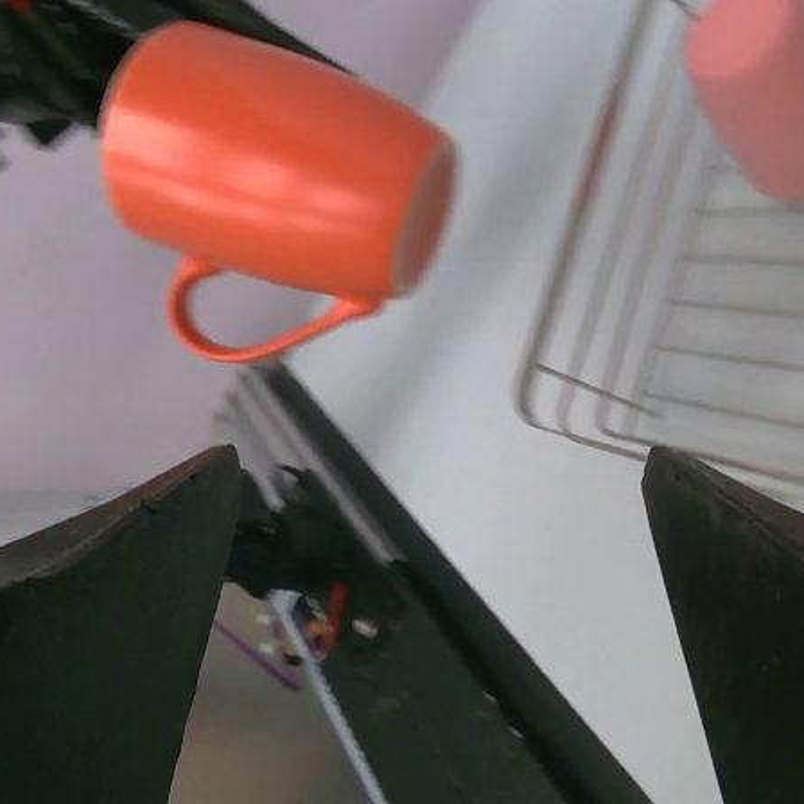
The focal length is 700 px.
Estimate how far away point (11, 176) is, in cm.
62.6
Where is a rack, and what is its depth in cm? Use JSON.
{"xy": [598, 413], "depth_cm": 47.2}
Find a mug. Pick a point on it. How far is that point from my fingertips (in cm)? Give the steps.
Where the fingertips would meet: at (442, 458), depth ≈ 14.9 cm
Mug: at (271, 167), depth ≈ 21.8 cm
Ahead = object depth − fingertip depth = 21.8 − 14.9 = 6.9 cm
Right of the fingertips ≈ -5.4 cm
Down from the fingertips ≈ -8.3 cm
Distance = √(ahead² + right² + down²) = √(6.9² + (-5.4)² + (-8.3)²) = 12.1 cm
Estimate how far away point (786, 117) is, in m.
0.332
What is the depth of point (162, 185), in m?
0.225
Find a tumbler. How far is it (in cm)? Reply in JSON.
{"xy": [792, 87], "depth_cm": 31.9}
